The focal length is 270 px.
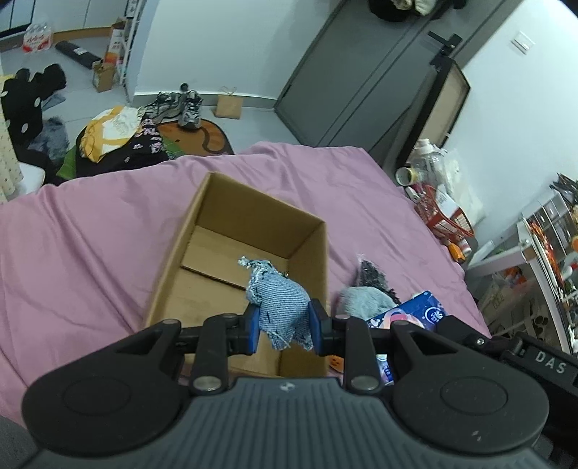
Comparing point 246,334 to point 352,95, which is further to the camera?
point 352,95

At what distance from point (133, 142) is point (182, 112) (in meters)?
0.424

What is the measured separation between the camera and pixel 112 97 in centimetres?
93.8

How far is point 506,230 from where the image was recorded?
0.769m

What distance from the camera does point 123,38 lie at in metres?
0.910

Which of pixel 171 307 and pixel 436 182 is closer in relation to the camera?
pixel 171 307

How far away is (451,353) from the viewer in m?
0.070

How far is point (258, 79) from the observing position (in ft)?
4.215

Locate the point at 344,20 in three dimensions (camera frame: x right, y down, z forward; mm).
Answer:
(304, -1154, 1022)

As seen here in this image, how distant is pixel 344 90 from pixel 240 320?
53.81 inches

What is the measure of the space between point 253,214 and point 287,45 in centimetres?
130.9

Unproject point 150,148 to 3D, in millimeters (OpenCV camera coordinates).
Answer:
(-428, -292, 733)

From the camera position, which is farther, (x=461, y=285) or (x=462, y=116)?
(x=462, y=116)

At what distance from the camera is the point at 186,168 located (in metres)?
0.361

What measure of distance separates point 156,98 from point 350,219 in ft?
3.296

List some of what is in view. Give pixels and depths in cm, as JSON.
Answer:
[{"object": "pink bedsheet", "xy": [83, 231], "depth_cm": 24.1}, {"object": "blue knitted cloth", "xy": [278, 299], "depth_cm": 13.8}, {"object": "open cardboard box", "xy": [217, 231], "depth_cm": 33.3}, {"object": "grey door", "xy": [361, 72], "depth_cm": 107.8}]

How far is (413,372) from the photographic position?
0.061 metres

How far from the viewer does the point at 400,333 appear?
0.086 m
